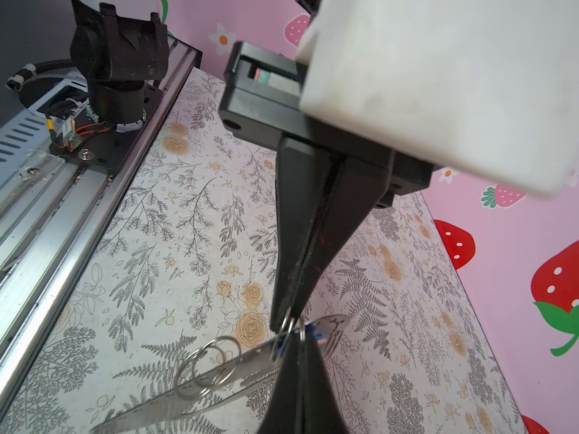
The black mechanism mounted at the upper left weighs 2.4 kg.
<question>Which sits further from the lens, the spot @ (169,406) or the spot at (249,225)?</question>
<answer>the spot at (249,225)</answer>
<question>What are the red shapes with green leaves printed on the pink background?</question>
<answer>They are strawberries.</answer>
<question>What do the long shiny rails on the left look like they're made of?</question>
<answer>They look like they're made of silvery metal.</answer>
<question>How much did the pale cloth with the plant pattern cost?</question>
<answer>The photo can't tell me that.</answer>
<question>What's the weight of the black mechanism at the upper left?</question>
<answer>It weighs 2.4 kg.</answer>
<question>In terms of distance from the camera, by what margin does the spot at (491,400) exceed the spot at (135,305) (metres)?</question>
<answer>0.151 m</answer>
